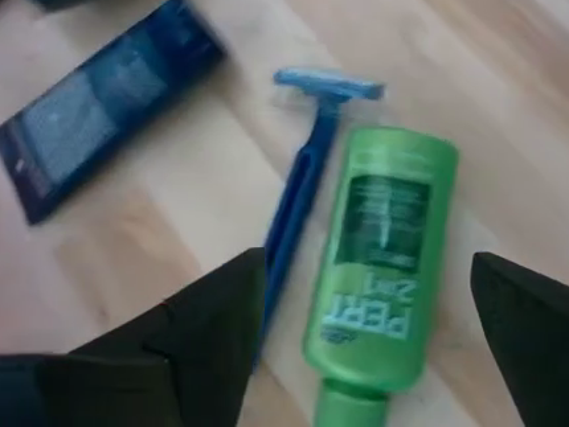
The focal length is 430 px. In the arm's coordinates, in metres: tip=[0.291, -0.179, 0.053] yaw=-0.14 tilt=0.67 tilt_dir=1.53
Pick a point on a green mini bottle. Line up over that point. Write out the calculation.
Green mini bottle: at (380, 262)
Where the gripper would land: (370, 278)
Error right in the picture: about 0.002 m
Error up in the picture: about 0.004 m
Picture right, in the arm's axes = (cos(yaw), sin(yaw)) = (cos(-0.14), sin(-0.14)) = (0.990, -0.140)
Picture up, in the arm's axes = (-sin(yaw), cos(yaw)) = (0.140, 0.990)
Move = error right * picture right + error up * picture up = 0.002 * (0.990, -0.140) + 0.004 * (0.140, 0.990) = (0.003, 0.004) m
Goal = tip + move = (0.291, -0.179) + (0.003, 0.004) = (0.294, -0.175) m
Distance to move = sqrt(0.003^2 + 0.004^2) = 0.005 m
Lined up already (within 0.02 m)? 0.005 < 0.02, so yes
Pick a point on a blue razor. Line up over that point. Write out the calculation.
Blue razor: at (303, 189)
Where the gripper would land: (370, 278)
Error right in the picture: about -0.024 m
Error up in the picture: about 0.034 m
Picture right, in the arm's axes = (cos(yaw), sin(yaw)) = (cos(-0.14), sin(-0.14)) = (0.990, -0.140)
Picture up, in the arm's axes = (-sin(yaw), cos(yaw)) = (0.140, 0.990)
Move = error right * picture right + error up * picture up = -0.024 * (0.990, -0.140) + 0.034 * (0.140, 0.990) = (-0.019, 0.037) m
Goal = tip + move = (0.291, -0.179) + (-0.019, 0.037) = (0.272, -0.142) m
Distance to move = sqrt((-0.019)^2 + 0.037^2) = 0.042 m
Lined up already (within 0.02 m)? 0.042 >= 0.02, so no
